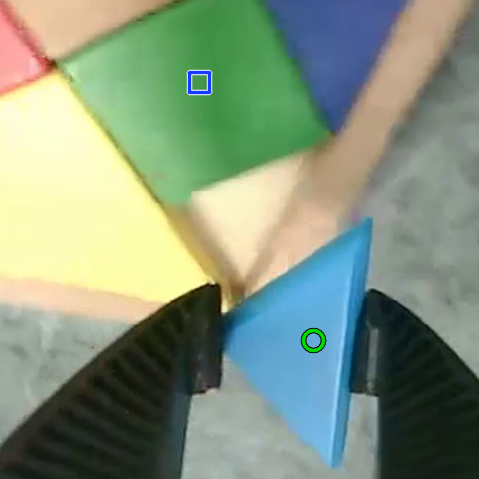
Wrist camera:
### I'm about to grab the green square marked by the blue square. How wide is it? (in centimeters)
3.8 cm

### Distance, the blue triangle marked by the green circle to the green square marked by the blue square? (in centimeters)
5.0 cm

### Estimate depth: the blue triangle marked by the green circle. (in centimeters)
11.6 cm

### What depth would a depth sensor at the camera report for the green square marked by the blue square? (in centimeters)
12.5 cm

